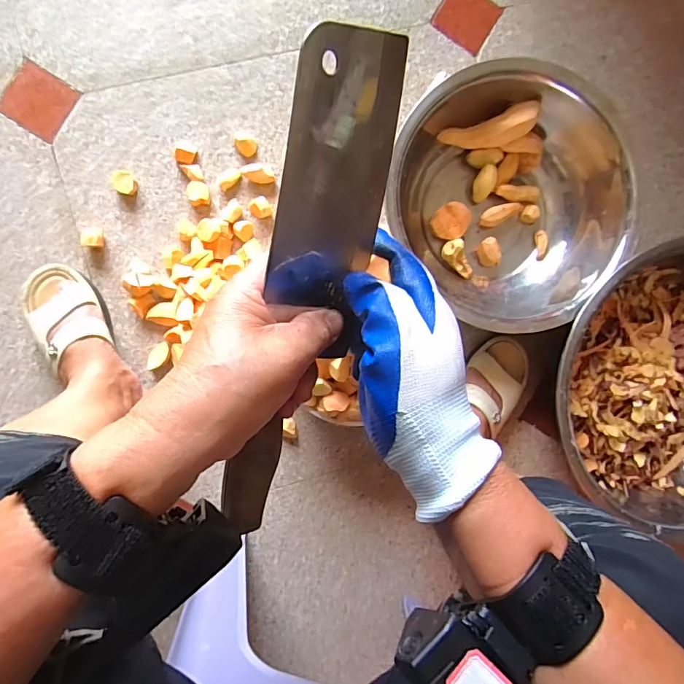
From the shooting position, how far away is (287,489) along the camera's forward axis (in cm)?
68.3

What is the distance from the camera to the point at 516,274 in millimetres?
708

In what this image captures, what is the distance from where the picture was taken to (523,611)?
0.20 metres

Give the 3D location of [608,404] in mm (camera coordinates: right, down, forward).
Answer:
(391, 91, 669)

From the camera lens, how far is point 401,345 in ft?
0.74

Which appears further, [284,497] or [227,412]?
[284,497]

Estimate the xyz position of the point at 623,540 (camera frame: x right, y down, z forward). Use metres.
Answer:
(0.179, 0.126, 0.289)

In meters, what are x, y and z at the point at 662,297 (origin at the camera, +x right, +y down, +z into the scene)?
(0.500, -0.069, 0.713)

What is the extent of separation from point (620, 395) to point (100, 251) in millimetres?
780

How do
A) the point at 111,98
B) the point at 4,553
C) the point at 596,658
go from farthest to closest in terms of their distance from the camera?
1. the point at 111,98
2. the point at 596,658
3. the point at 4,553

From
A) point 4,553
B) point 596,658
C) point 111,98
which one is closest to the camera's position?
point 4,553

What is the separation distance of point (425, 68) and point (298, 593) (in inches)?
32.07

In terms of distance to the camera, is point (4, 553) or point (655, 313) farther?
point (655, 313)

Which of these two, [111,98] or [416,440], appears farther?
[111,98]

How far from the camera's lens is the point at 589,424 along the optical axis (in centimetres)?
67.5

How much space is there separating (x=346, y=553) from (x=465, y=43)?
31.51 inches

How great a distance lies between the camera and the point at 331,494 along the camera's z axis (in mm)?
702

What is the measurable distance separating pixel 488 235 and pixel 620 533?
492 millimetres

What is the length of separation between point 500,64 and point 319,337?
548 millimetres

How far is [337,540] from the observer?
705 mm

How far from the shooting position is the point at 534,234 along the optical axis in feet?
2.33

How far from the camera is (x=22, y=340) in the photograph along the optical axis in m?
0.64

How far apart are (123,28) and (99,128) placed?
0.14m
